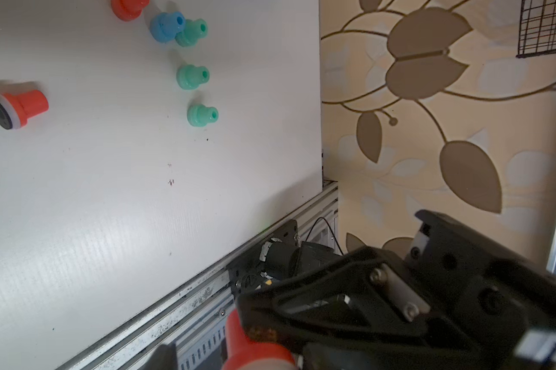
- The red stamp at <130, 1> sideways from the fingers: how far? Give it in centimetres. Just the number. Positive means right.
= -10.4
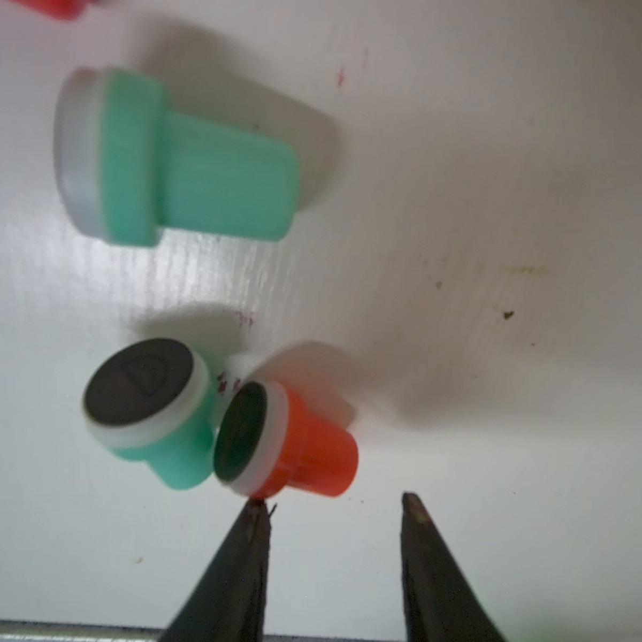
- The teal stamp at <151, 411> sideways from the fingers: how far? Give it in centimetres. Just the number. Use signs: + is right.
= -3.9
